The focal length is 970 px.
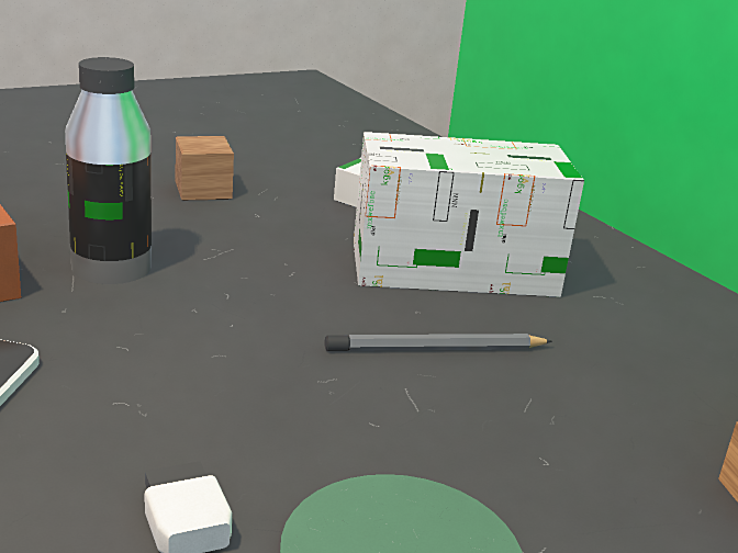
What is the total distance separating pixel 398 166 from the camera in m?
0.564

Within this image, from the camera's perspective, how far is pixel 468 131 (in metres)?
1.185

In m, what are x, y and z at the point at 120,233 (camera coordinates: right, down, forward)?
(-0.143, -0.025, 0.555)

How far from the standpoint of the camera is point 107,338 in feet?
1.678

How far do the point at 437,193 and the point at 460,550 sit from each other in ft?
0.800

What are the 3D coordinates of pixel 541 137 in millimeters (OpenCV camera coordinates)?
(190, -153, 1075)

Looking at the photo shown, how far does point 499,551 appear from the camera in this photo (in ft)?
1.267

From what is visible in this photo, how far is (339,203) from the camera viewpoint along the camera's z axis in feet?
2.348

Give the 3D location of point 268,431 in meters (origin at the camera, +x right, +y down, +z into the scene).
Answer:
(-0.047, 0.072, 0.450)

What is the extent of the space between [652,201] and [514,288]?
1.333ft

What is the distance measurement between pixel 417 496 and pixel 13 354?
21.2 centimetres

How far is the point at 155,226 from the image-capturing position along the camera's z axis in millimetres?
648

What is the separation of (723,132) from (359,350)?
502 millimetres

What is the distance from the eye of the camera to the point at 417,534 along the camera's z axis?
0.390 m

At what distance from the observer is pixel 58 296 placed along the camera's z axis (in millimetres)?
548

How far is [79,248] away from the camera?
0.561m

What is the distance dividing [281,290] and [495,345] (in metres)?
0.134
